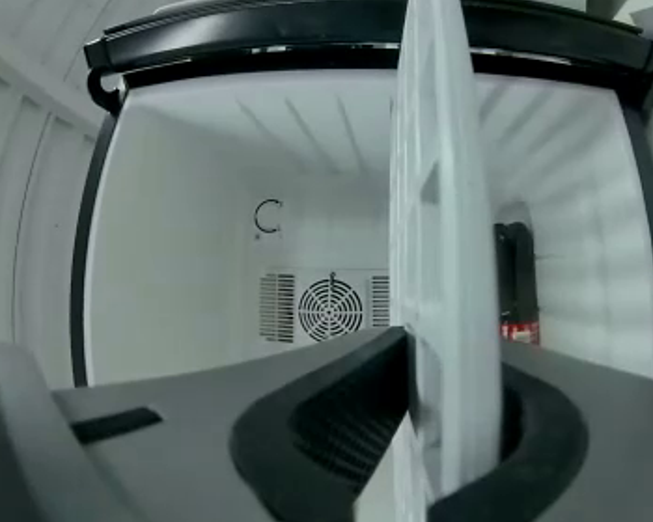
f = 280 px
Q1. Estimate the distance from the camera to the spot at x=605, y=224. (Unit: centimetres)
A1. I'd estimate 15.3 cm.

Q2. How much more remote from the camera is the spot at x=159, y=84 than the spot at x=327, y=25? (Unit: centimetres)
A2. The spot at x=159, y=84 sits 6.2 cm further back.

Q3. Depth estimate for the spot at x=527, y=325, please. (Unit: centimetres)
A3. Approximately 26.0 cm.

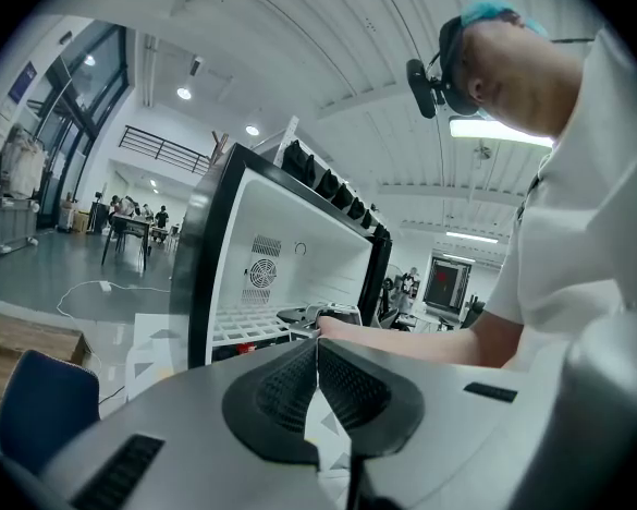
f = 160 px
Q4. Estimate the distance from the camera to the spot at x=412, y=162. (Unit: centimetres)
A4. I'd estimate 212.2 cm.

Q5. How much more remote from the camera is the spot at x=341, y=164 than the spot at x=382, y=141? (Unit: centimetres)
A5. The spot at x=341, y=164 sits 48.0 cm further back.

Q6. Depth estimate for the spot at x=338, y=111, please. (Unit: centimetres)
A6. Approximately 142.6 cm.

